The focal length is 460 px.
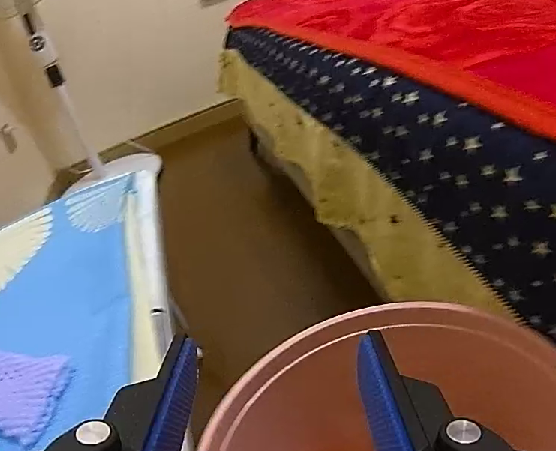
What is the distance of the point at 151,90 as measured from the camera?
1.566 m

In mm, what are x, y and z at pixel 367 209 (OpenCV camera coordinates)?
(95, -17, 485)

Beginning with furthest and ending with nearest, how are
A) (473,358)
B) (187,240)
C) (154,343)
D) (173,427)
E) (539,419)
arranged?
(187,240)
(154,343)
(473,358)
(539,419)
(173,427)

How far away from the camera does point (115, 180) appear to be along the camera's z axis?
0.595m

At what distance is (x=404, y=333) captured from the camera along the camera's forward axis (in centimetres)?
31.8

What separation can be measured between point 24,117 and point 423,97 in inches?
60.35

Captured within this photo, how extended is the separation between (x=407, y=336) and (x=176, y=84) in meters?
1.475

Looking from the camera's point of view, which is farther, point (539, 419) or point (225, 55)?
point (225, 55)

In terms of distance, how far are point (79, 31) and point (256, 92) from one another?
885mm

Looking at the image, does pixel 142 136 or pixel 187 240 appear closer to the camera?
pixel 187 240

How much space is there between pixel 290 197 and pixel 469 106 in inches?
35.88

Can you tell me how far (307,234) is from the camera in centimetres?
104.3

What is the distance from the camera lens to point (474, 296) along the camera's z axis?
32.5cm

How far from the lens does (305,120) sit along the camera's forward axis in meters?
0.605

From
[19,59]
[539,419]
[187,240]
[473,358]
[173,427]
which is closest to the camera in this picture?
[173,427]

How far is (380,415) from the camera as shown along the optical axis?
0.094 m

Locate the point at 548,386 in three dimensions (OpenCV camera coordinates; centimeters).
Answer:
(17.6, 10.3, 24.9)

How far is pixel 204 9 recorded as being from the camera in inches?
58.95

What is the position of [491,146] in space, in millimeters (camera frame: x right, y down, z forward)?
(130, -49, 258)

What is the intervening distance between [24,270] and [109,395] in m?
0.291

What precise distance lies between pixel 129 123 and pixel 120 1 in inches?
17.67

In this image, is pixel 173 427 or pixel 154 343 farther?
pixel 154 343

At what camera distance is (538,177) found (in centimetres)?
22.3
